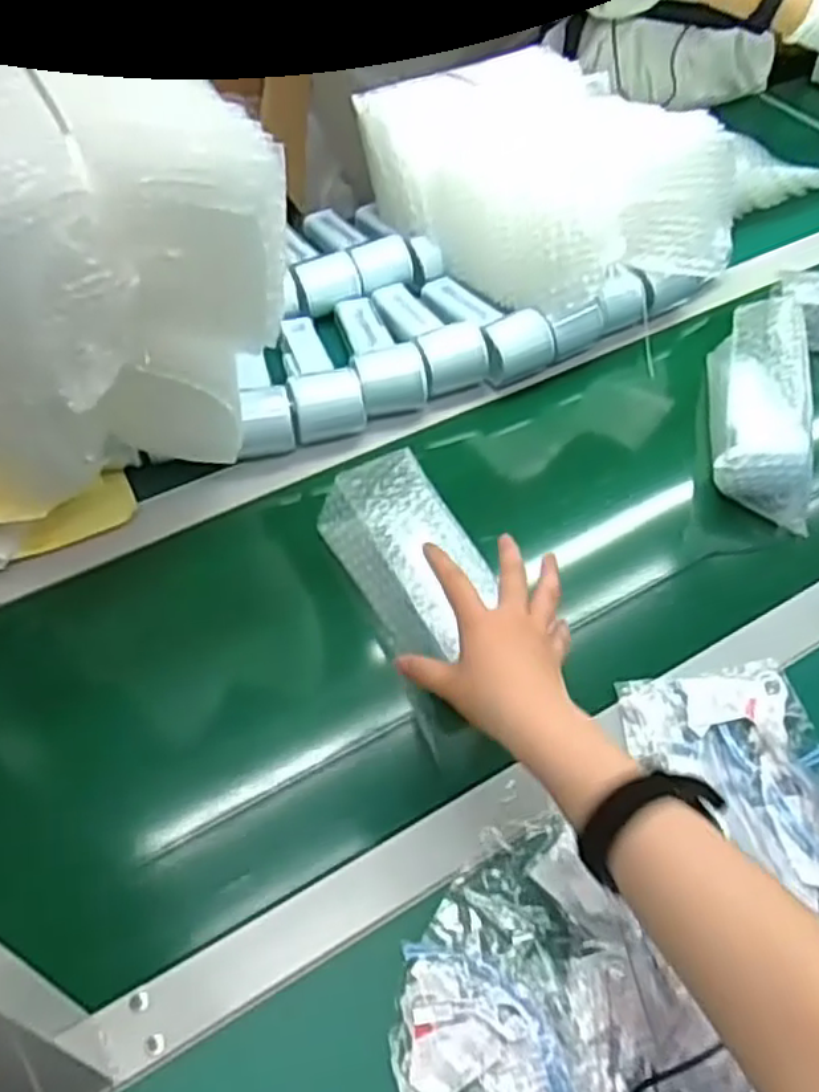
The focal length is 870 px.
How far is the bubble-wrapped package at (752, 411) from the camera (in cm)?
76.7
